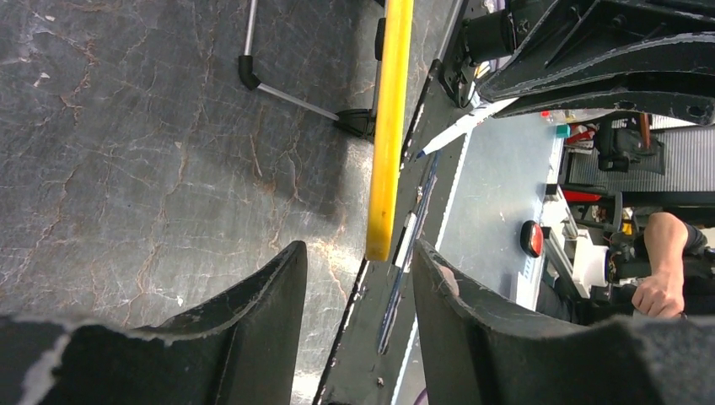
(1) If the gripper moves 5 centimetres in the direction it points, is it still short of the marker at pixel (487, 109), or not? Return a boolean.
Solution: True
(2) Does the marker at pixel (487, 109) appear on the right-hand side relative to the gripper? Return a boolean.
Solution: True
